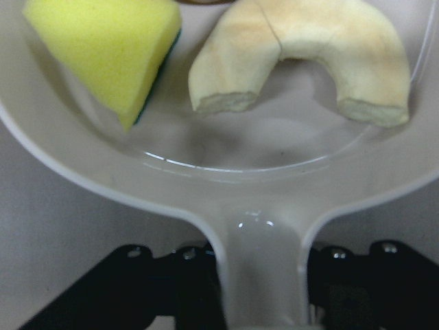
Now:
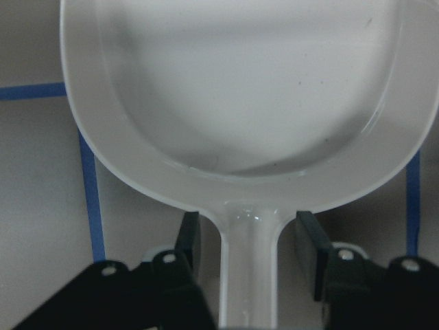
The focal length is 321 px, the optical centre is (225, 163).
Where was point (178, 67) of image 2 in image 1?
out of view
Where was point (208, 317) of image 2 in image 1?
on the gripper
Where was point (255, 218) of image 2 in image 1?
moved
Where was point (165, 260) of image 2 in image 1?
on the gripper
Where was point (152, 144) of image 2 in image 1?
out of view
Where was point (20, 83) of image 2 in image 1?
out of view
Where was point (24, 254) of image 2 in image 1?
out of view
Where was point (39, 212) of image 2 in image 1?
out of view
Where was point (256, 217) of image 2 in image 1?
moved
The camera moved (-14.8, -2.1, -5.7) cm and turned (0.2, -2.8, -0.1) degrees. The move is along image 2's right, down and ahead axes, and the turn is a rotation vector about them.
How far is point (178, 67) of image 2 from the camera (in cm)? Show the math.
In image 1: out of view, so can't triangulate
Estimated depth: about 21.4 cm
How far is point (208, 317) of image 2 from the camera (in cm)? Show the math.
In image 1: it moves with the camera, so can't triangulate
Estimated depth: about 8.3 cm
